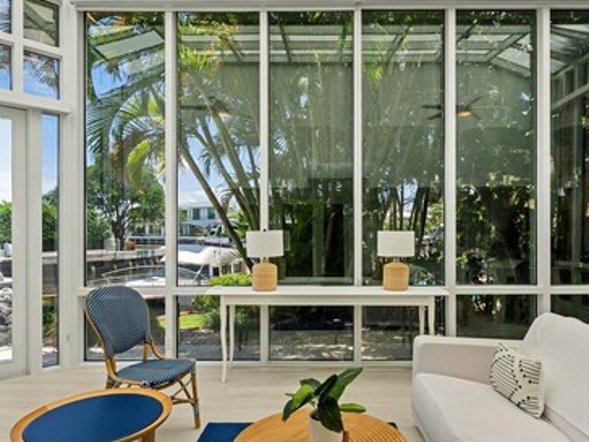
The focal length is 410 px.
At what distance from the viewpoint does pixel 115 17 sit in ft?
14.9

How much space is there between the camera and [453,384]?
2.54m

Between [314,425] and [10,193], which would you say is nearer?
[314,425]

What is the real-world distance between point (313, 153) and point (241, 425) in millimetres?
2678

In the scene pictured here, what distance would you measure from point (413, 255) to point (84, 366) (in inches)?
139

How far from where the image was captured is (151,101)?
4499 millimetres

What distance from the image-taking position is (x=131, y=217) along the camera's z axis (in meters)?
4.48

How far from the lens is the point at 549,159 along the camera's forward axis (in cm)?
414

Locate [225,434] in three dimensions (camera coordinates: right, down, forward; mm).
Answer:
(-464, 1478, 2830)

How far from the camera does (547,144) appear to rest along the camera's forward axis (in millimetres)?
4131

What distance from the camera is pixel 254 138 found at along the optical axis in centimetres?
441

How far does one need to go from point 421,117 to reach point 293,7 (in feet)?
5.71

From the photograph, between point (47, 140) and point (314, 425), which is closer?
point (314, 425)

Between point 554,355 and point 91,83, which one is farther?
point 91,83

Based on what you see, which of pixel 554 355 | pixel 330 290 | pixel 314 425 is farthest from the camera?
pixel 330 290

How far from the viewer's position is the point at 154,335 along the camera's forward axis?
441cm

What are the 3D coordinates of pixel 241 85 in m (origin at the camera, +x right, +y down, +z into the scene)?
(-0.54, -1.44, 4.43)

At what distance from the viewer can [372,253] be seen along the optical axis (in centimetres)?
430

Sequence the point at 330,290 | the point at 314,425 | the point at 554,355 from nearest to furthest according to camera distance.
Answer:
the point at 314,425 < the point at 554,355 < the point at 330,290

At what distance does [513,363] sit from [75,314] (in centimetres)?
412

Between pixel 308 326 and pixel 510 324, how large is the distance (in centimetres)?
214

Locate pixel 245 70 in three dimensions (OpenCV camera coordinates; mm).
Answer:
(-503, -1590, 4433)

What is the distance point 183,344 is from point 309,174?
88.7 inches
